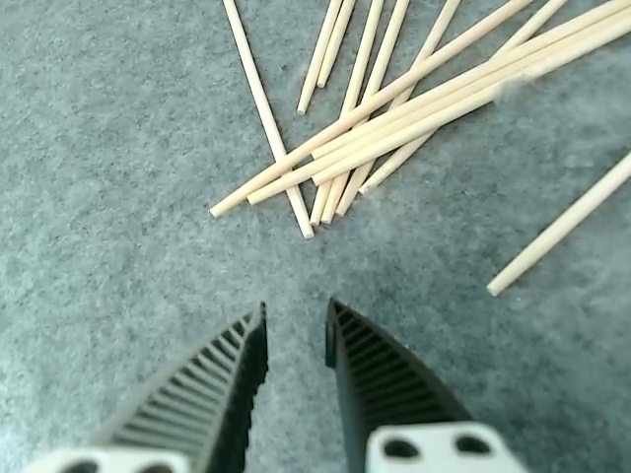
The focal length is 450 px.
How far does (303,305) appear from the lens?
0.15 m

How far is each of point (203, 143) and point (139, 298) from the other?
67 millimetres

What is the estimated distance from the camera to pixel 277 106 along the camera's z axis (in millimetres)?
181

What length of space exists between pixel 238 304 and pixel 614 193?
12.3 centimetres

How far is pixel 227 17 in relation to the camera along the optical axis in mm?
206

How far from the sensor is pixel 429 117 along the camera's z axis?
0.498 ft

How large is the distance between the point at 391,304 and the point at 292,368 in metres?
0.04

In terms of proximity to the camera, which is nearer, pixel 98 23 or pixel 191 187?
pixel 191 187

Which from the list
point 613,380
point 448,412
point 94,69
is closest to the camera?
point 448,412

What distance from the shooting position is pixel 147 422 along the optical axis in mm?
81

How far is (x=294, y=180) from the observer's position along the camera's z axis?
0.16 meters

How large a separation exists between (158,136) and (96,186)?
0.04m

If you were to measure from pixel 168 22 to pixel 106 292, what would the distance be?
0.428 feet

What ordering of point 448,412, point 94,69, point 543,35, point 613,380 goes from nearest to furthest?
point 448,412 → point 613,380 → point 543,35 → point 94,69

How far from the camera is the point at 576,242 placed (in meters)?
0.13

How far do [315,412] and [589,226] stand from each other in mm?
98

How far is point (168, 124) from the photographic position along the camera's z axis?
0.640 feet

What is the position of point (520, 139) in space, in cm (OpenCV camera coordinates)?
(7.1, -3.1, 15.1)

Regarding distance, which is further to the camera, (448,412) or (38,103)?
(38,103)

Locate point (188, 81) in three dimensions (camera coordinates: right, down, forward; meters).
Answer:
(-0.053, -0.067, 0.200)

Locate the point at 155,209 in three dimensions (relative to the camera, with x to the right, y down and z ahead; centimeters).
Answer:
(-6.1, -0.9, 18.0)

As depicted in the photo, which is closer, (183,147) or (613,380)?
(613,380)

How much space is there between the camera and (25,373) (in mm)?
171
